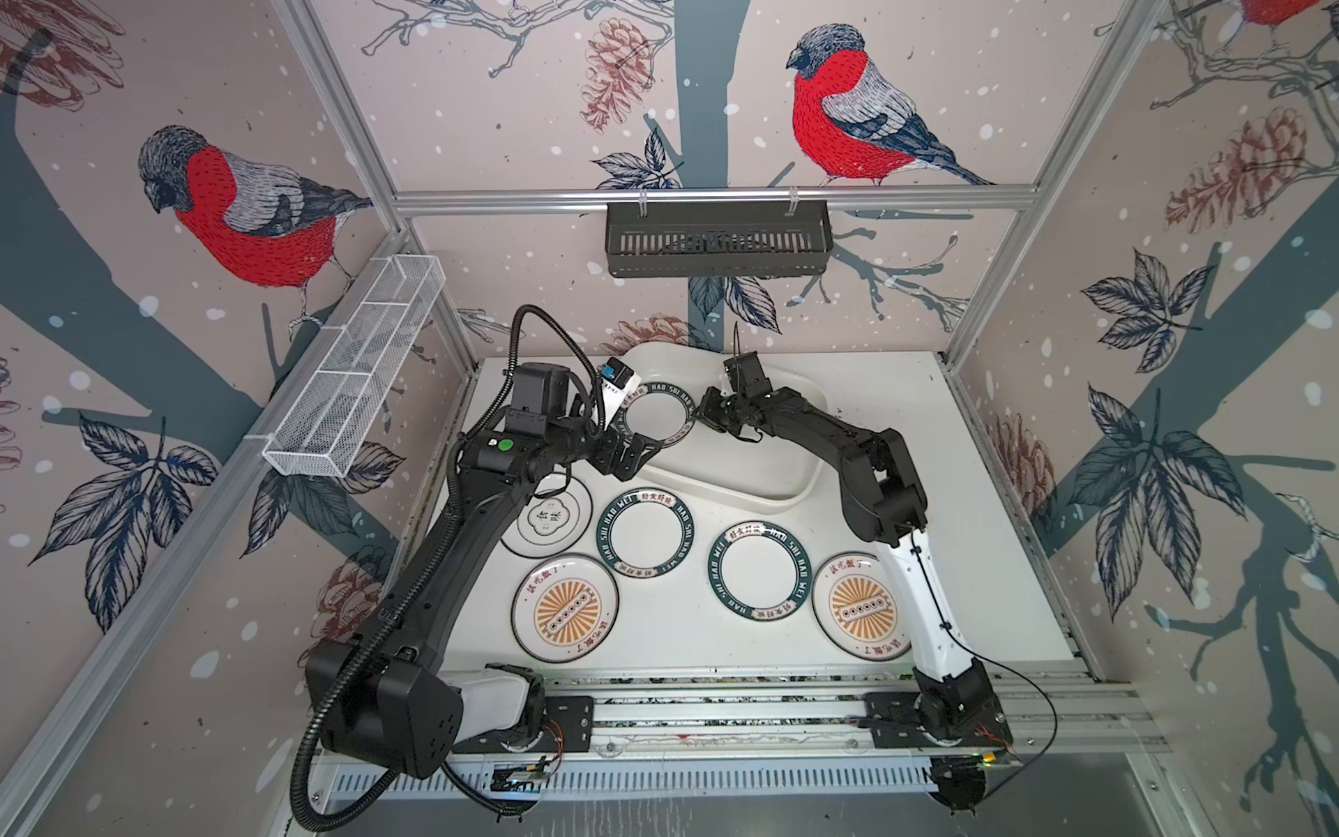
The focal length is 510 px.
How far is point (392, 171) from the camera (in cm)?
91.7
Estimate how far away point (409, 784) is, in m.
0.709
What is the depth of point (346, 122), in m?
0.822
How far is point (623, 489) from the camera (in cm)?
100.3
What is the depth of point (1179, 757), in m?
0.723
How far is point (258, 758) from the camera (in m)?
0.688
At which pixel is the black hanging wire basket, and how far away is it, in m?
(699, 237), 1.082 m
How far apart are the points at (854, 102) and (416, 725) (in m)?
1.015
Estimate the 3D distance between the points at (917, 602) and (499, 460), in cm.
54.4
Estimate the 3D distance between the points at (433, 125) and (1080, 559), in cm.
133.0
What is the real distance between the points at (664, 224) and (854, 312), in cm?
51.1
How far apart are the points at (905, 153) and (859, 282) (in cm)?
28.0
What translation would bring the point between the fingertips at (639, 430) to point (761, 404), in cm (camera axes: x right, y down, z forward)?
19.6, -3.9, 6.4
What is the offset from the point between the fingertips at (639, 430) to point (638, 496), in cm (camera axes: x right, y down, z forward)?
-2.0, 14.1, 21.0
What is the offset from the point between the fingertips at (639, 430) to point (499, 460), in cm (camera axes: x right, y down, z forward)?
-12.3, 1.9, -24.5
